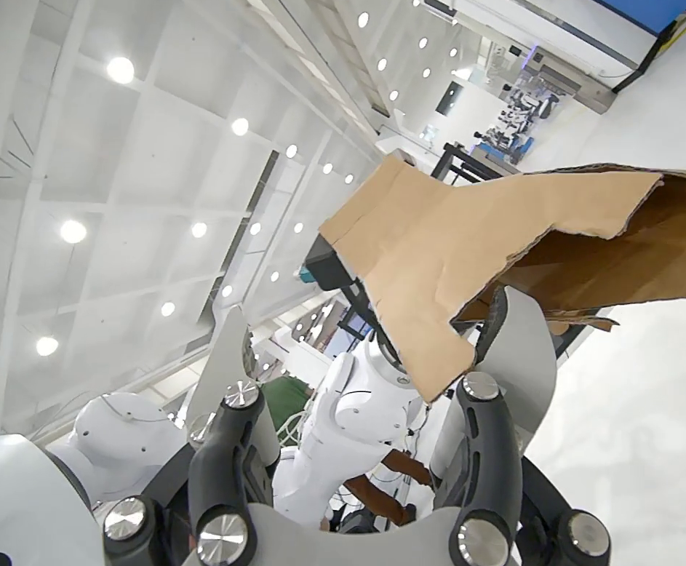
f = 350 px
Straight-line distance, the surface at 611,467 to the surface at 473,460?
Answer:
Best guess: 35.2cm.
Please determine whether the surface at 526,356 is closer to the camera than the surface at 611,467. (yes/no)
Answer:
Yes
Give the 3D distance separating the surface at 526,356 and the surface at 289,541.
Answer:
About 7.7cm apart.
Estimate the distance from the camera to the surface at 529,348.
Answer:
The camera is 9.9cm from the surface at 529,348.
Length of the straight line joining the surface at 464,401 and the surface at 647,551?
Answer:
I get 29.5cm.
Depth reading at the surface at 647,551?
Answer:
It's roughly 21.8cm from the lens.
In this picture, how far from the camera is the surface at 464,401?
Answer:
Roughly 8.4cm.
